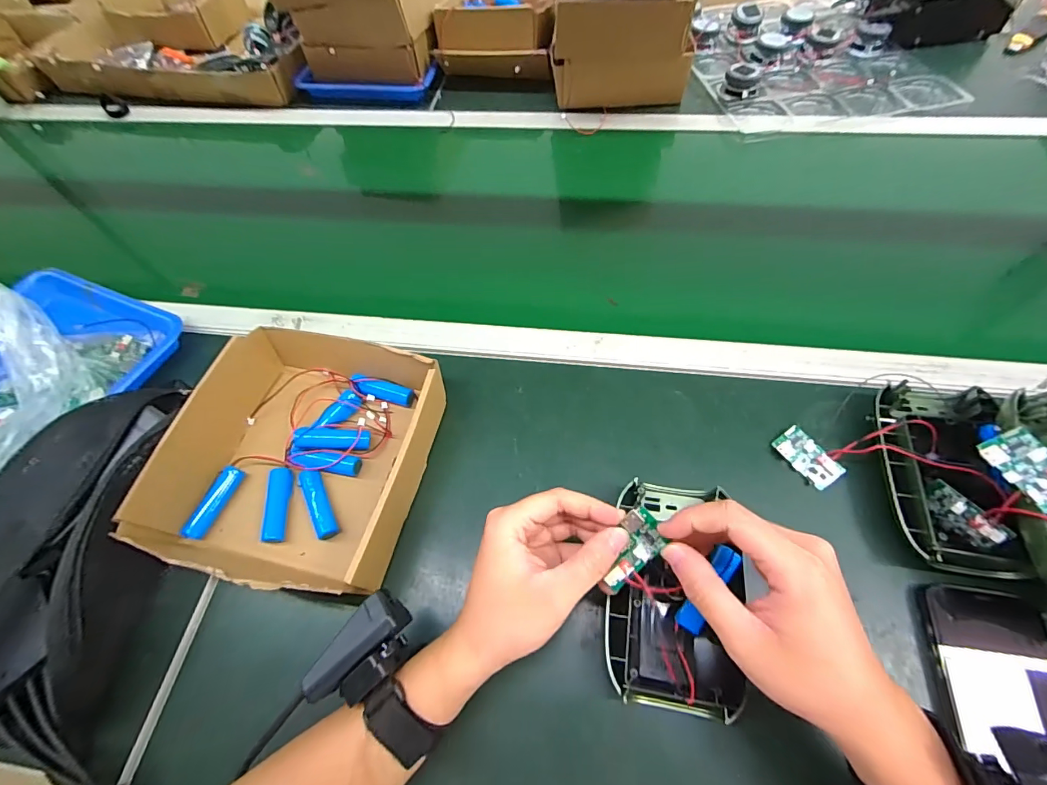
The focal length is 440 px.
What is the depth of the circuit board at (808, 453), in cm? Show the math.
Edge pixels: (780, 433), (834, 482)
True size ≈ 6.6 cm
Size in the image = √((834 − 780)² + (482 − 433)²) = 73 px
Depth = focal length × true size / size in the image = 440 × 6.6 / 73 = 39.8 cm
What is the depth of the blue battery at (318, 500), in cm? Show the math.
Edge pixels: (306, 470), (329, 538)
True size ≈ 6.6 cm
Size in the image = √((329 − 306)² + (538 − 470)²) = 72 px
Depth = focal length × true size / size in the image = 440 × 6.6 / 72 = 40.3 cm
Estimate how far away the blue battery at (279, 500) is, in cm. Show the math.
Edge pixels: (282, 467), (271, 543)
True size ≈ 7.1 cm
Size in the image = √((282 − 271)² + (543 − 467)²) = 77 px
Depth = focal length × true size / size in the image = 440 × 7.1 / 77 = 40.6 cm
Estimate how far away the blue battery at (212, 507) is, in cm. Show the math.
Edge pixels: (238, 467), (189, 539)
True size ≈ 8.1 cm
Size in the image = √((238 − 189)² + (539 − 467)²) = 87 px
Depth = focal length × true size / size in the image = 440 × 8.1 / 87 = 41.0 cm
